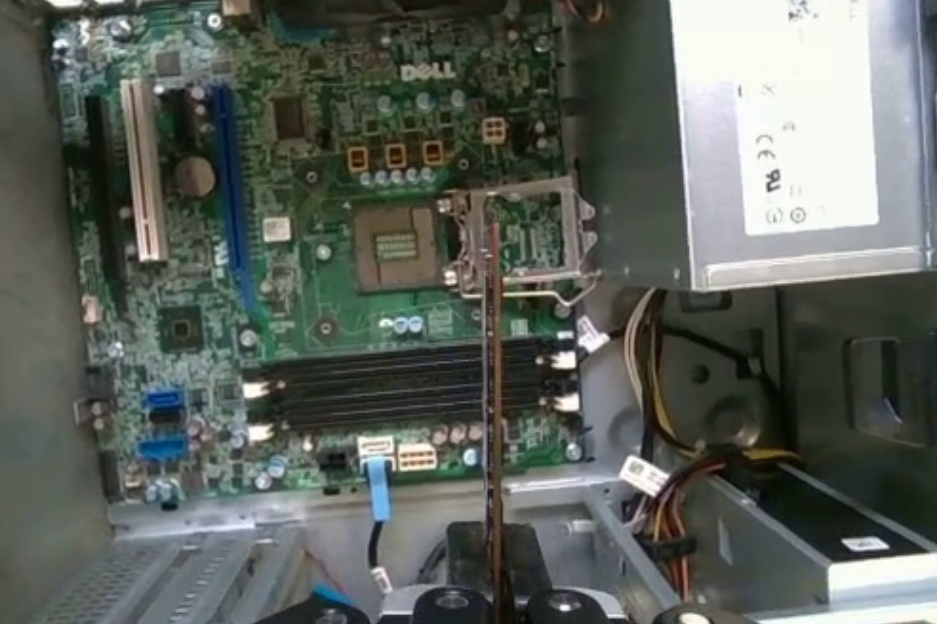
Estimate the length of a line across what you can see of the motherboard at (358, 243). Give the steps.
Actual size ≈ 24.9 cm
Edge pixels: (79, 263), (586, 227)
Apparent size = √((586 − 79)² + (263 − 227)²) = 508 px
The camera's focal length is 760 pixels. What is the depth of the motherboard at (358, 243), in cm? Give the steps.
Depth = focal length × actual size / apparent size = 760 × 24.9 / 508 = 37.3 cm
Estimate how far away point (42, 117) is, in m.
0.359
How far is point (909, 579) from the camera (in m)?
0.243
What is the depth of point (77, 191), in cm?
37.0
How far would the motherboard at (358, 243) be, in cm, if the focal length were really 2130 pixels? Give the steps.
Depth = focal length × actual size / apparent size = 2130 × 24.9 / 508 = 104.4 cm
